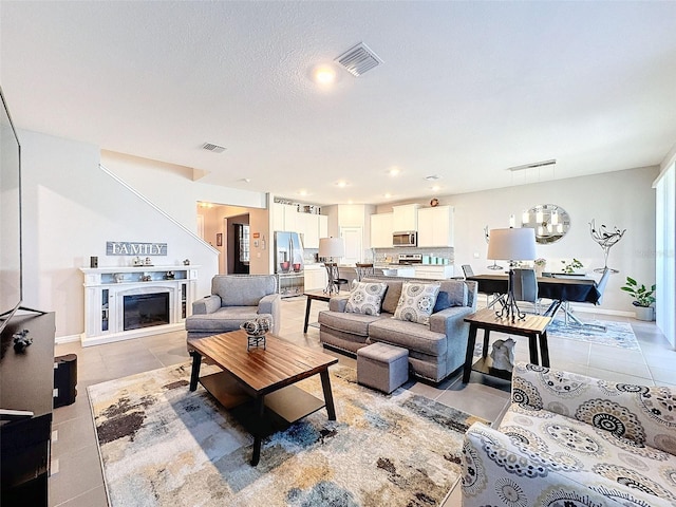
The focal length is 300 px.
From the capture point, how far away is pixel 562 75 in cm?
244

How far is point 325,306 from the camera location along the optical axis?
21.3 ft

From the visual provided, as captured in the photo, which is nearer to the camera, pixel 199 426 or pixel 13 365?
pixel 13 365

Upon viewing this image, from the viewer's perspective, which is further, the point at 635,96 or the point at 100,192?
the point at 100,192

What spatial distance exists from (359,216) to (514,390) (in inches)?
300

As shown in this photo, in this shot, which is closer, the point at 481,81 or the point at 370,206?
the point at 481,81

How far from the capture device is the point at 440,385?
2.76 metres

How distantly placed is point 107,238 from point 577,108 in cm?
600

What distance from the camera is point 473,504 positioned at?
1.05 m

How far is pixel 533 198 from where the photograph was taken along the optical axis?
255 inches

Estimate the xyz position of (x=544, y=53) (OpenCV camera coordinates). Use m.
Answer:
(1.50, -1.46, 2.16)

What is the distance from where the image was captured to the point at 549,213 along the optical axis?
629cm

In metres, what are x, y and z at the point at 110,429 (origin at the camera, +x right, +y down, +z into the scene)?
(-1.60, 1.24, 2.09)

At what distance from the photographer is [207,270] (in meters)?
5.34

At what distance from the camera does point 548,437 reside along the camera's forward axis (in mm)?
1336

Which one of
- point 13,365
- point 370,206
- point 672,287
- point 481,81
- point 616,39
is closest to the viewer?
point 13,365

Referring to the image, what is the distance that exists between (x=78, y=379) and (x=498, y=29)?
453 centimetres

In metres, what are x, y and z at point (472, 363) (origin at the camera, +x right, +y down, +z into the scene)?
(1.40, 1.14, 3.08)

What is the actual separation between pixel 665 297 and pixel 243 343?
5.85m

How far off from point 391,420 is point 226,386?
133cm

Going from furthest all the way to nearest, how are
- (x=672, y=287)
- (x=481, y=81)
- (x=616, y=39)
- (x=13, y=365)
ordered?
(x=672, y=287)
(x=481, y=81)
(x=616, y=39)
(x=13, y=365)

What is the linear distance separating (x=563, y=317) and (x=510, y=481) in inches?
225

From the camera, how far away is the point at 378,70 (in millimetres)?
2355
